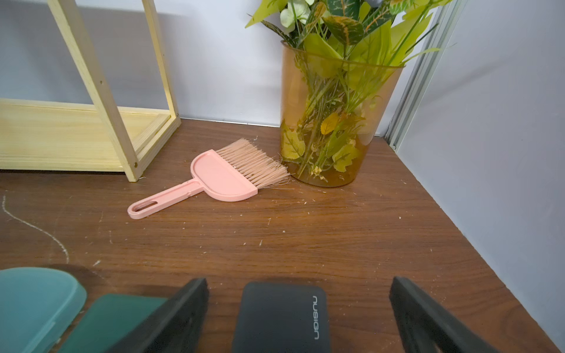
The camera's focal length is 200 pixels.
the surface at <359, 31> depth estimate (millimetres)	210
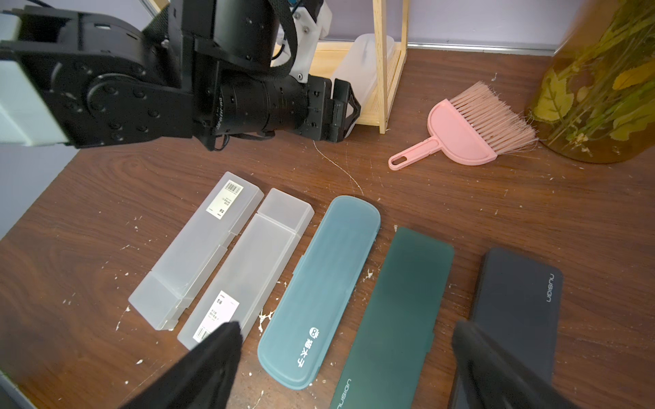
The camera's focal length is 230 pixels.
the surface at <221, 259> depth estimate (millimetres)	351
